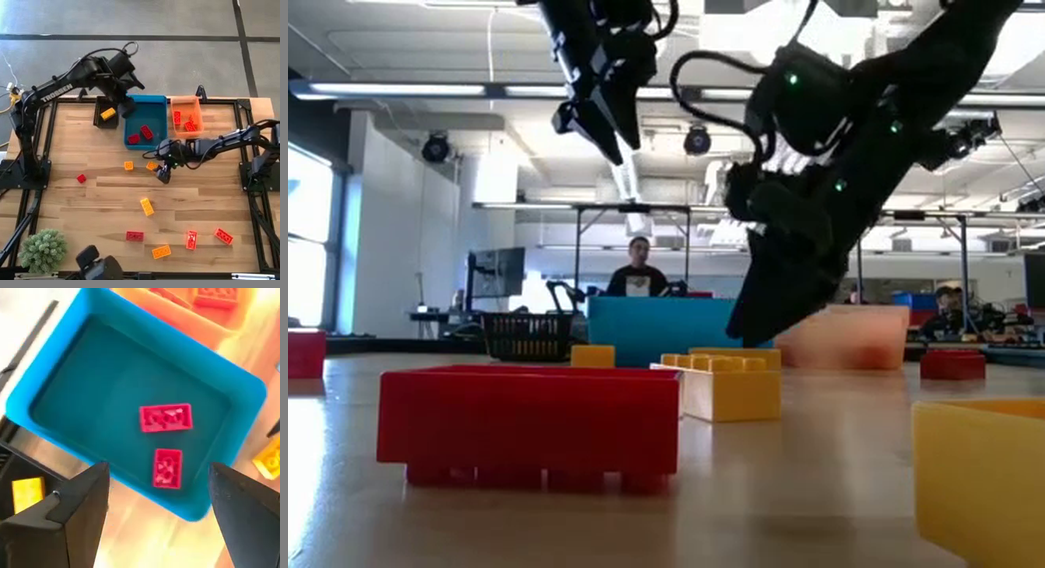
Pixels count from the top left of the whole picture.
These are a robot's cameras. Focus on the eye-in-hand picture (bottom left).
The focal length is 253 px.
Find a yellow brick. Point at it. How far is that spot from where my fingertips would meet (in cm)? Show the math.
Where the fingertips would meet: pixel (163, 474), depth ~ 11.0 cm
Yellow brick: pixel (29, 494), depth ~ 30.6 cm
Ahead = object depth - fingertip depth = 30.6 - 11.0 = 19.6 cm
Right of the fingertips ~ -14.5 cm
Down from the fingertips ~ 5.9 cm
Total distance = sqrt(ahead**2 + right**2 + down**2) = sqrt(19.6**2 + (-14.5)**2 + 5.9**2) = 25.1 cm
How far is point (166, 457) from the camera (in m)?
0.326
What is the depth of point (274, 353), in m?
0.377
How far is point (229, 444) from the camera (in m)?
0.320
